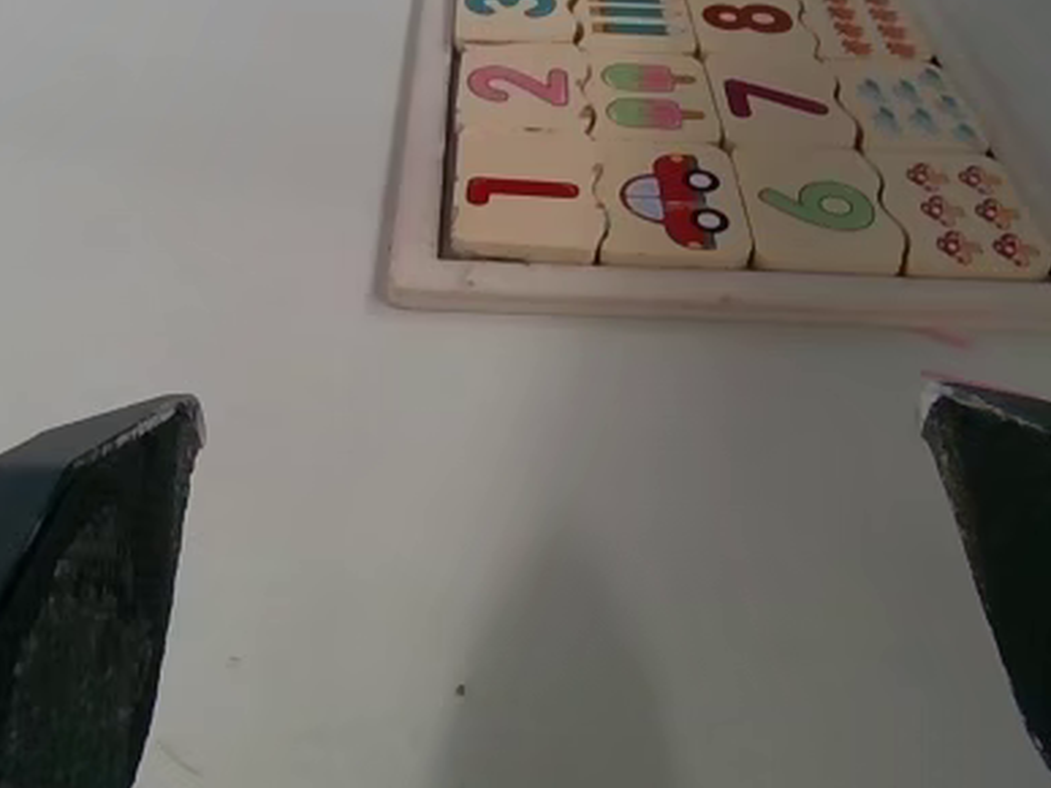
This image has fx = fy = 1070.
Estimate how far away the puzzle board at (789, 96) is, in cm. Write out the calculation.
Actual size ~ 13.1 cm
Edge pixels: (409, 84), (995, 104)
Size in the image = sqrt((995 - 409)**2 + (104 - 84)**2) = 586 px
Depth = focal length * actual size / size in the image = 1070 * 13.1 / 586 = 23.9 cm
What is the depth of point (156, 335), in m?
0.177
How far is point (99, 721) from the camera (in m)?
0.075
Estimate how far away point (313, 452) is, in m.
0.161
